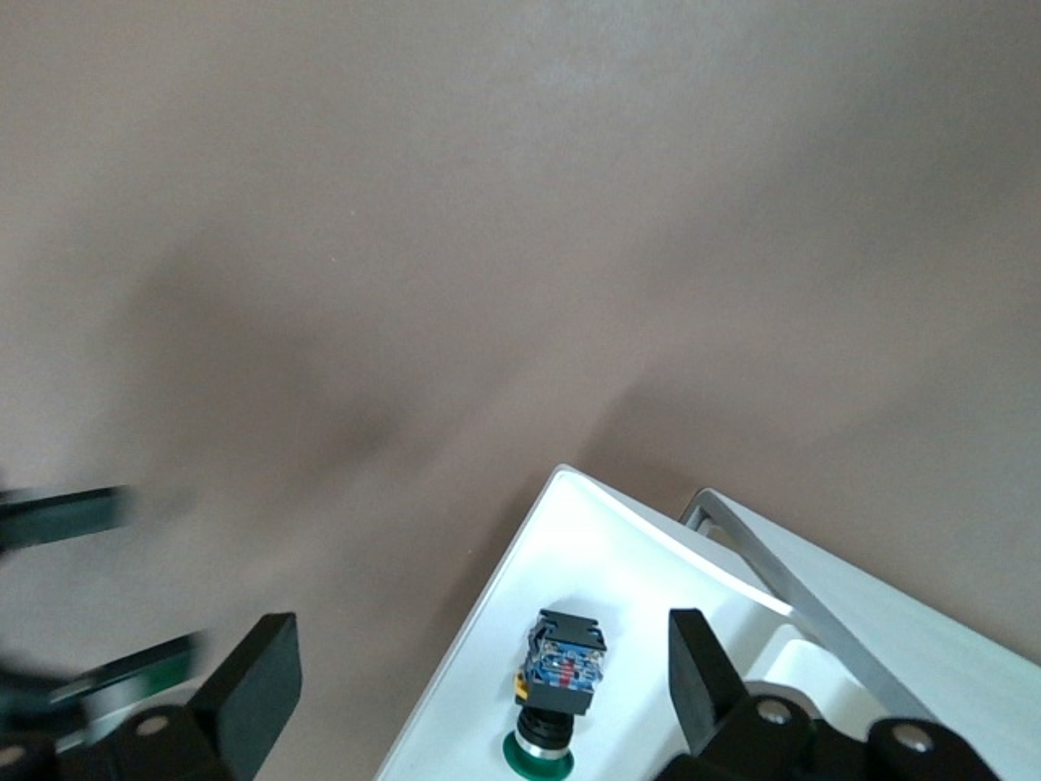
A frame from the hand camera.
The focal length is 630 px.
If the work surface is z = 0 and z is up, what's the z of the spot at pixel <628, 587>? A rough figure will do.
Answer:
69 millimetres.
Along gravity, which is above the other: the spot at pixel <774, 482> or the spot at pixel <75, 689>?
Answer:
The spot at pixel <75, 689>.
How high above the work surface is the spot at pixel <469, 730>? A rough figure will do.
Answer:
72 millimetres.
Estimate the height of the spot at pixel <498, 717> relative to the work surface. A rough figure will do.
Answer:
72 millimetres.
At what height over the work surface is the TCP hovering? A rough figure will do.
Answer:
236 millimetres.
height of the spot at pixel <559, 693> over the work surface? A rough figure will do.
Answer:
109 millimetres.
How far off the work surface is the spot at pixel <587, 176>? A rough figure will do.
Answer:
0 millimetres.
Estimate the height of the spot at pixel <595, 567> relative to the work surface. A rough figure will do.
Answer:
70 millimetres.
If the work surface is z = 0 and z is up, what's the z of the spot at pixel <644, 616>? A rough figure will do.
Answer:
69 millimetres.
